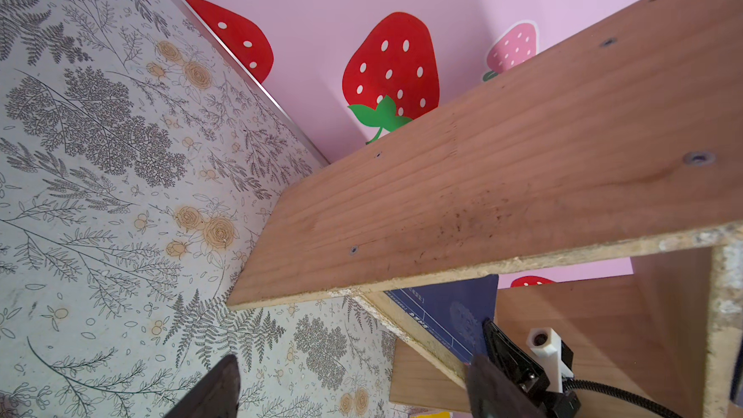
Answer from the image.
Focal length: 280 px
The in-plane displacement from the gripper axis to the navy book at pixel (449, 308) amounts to 0.094 metres to the right and 0.130 metres down.
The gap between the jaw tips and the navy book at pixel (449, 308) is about 0.220 metres.
